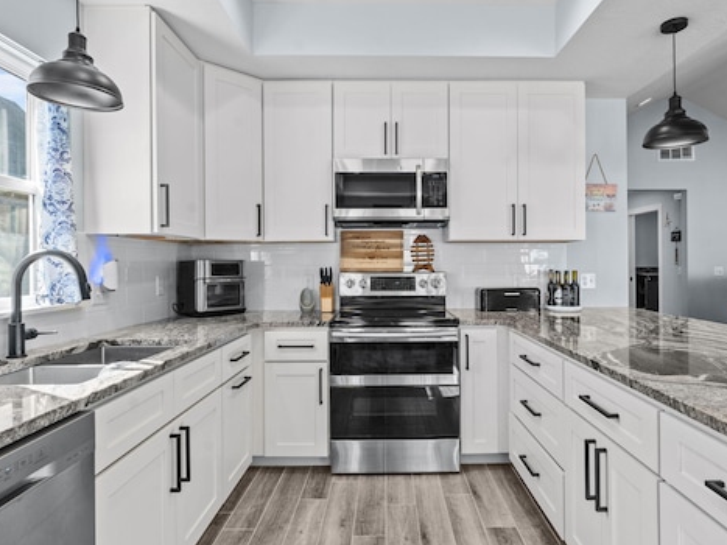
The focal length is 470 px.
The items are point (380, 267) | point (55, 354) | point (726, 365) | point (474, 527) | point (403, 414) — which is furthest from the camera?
point (380, 267)

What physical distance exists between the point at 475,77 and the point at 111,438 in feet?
9.10

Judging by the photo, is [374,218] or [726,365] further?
[374,218]

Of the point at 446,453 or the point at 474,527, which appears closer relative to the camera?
the point at 474,527

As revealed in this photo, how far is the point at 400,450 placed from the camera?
275 centimetres

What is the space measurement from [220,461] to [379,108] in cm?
228

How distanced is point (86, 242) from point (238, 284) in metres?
1.04

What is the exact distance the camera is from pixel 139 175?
90.2 inches

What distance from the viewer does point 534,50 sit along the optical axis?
2629mm

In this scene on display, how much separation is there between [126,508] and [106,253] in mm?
1367

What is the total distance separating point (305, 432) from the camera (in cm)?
283

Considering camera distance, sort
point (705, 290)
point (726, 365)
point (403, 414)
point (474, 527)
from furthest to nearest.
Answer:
point (705, 290), point (403, 414), point (474, 527), point (726, 365)

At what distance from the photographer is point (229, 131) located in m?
2.95

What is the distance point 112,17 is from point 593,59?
2600 mm

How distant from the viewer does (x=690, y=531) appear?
1107mm

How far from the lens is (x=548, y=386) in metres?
2.08

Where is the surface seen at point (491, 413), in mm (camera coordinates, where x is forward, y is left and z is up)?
(2796, -772, -845)

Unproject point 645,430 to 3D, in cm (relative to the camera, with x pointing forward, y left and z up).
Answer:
(129, -79, -44)

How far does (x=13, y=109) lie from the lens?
1.93 meters

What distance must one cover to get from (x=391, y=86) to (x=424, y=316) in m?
1.53

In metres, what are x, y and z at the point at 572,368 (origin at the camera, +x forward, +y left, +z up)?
(1.81, -0.83, -0.38)

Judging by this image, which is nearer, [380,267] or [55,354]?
[55,354]

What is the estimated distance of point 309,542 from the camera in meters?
2.14
